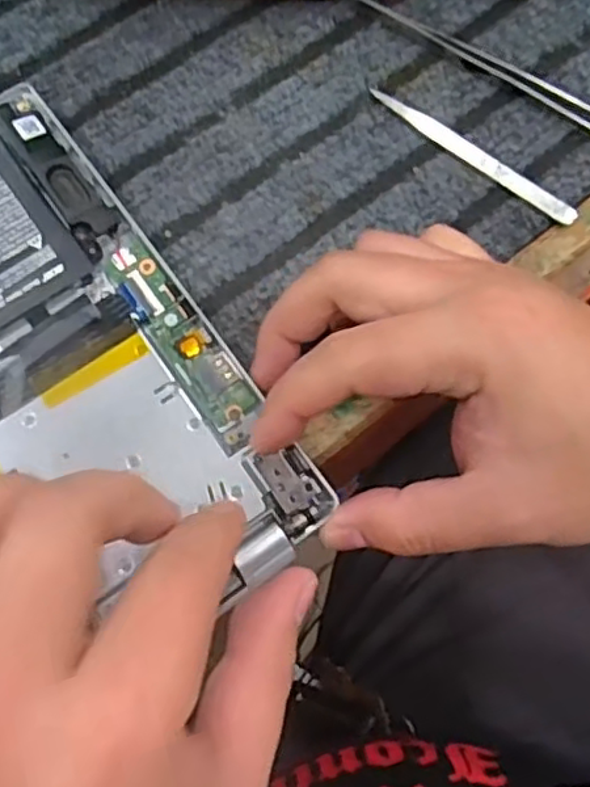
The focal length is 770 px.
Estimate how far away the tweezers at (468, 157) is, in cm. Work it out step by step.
Opposite edges: (368, 89), (574, 221)
Physical span across the view: about 10.4 cm
Span in pixels = sqrt((574 - 368)^2 + (221 - 89)^2) = 245 px
Depth = focal length * physical span / span in pixels = 770 * 10.4 / 245 = 32.7 cm
